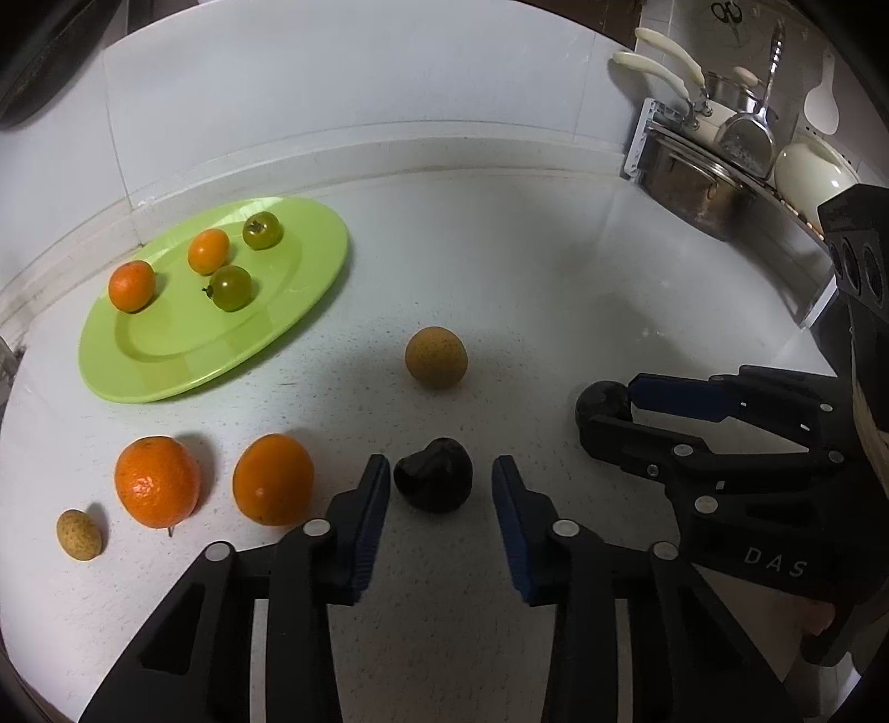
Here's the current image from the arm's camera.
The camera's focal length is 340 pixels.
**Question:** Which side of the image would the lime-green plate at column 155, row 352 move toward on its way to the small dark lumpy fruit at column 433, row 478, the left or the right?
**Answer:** Right

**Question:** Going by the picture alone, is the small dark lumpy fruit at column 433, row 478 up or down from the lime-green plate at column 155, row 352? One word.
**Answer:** Down

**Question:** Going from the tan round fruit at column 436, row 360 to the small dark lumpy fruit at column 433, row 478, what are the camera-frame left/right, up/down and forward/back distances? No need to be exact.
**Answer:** Left 0cm, then down 4cm, then back 4cm

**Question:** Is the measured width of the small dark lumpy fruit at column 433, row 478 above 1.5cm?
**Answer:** Yes

